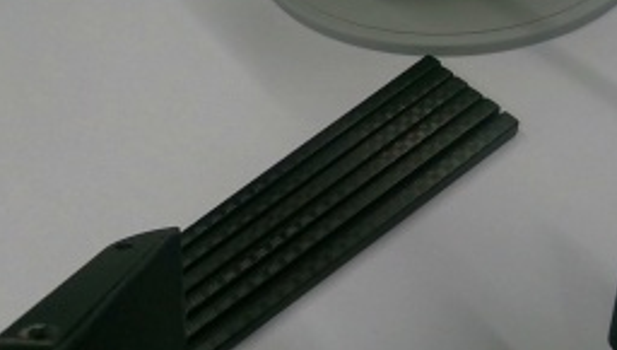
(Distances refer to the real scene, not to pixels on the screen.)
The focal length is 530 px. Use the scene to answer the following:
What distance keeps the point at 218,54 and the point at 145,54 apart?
1.11 inches

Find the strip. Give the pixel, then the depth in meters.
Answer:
(355, 184), 0.147 meters

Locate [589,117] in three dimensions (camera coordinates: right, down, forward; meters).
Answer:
(0.085, -0.018, 0.153)

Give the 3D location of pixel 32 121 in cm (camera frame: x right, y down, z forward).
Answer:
(-9.5, -1.8, 19.0)

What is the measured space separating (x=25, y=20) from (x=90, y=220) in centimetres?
11.3

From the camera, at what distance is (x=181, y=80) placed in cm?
19.0

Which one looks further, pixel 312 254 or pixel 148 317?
pixel 312 254

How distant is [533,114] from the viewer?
0.157 meters

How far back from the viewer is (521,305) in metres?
0.123

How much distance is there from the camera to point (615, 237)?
0.425 feet

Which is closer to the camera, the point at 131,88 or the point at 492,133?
the point at 492,133

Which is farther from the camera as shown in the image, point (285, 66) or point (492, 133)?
point (285, 66)

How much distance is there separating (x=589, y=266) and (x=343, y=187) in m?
0.067

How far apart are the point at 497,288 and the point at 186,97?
0.119 meters

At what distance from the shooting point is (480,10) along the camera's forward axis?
182 mm

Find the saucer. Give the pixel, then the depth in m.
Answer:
[463, 8], 0.184 m

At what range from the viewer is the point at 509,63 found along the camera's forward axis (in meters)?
0.171

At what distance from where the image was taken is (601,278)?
0.124 m

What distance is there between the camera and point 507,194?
0.466ft
